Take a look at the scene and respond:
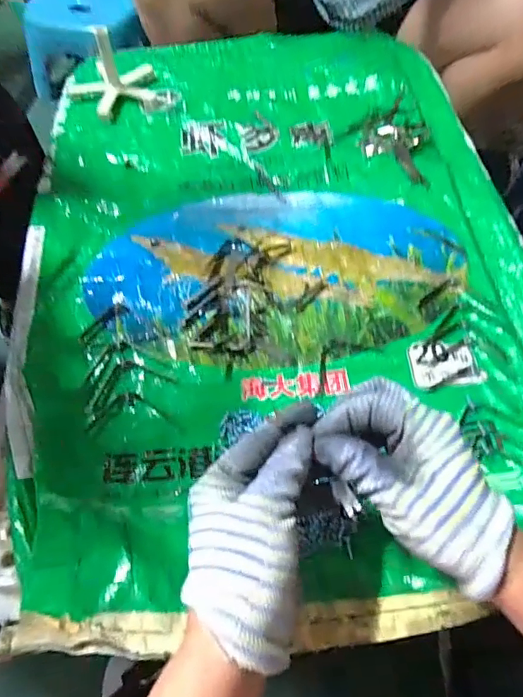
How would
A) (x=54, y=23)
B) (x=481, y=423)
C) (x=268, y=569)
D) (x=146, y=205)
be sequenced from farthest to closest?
(x=54, y=23)
(x=146, y=205)
(x=481, y=423)
(x=268, y=569)

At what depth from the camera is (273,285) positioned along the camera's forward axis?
0.475 m

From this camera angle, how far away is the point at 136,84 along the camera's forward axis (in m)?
0.623

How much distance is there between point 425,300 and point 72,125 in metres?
0.458

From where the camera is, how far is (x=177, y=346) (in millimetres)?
441

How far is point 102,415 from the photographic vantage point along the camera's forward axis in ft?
1.315

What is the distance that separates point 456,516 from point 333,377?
0.185 meters

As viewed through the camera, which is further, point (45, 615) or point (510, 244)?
point (510, 244)

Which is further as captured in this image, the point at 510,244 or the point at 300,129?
the point at 300,129

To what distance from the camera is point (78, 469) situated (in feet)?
1.210

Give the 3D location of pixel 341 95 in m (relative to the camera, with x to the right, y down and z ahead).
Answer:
(0.102, -0.323, 0.618)

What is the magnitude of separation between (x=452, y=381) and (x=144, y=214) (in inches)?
13.95

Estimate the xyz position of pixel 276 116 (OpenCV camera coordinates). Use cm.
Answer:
(1.8, -28.7, 60.0)

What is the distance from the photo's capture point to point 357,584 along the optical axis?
35.2 cm

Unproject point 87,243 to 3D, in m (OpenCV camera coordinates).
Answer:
(-0.178, -0.108, 0.498)

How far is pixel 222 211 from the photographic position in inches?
20.67

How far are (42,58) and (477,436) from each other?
136.0 cm

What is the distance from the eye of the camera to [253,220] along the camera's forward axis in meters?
0.516

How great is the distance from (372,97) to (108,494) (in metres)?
0.554

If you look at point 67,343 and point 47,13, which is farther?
point 47,13

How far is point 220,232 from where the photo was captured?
1.664 ft

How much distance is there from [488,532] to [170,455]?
23.6 cm

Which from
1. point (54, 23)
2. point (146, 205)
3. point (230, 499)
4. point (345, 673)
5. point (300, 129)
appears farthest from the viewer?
point (54, 23)
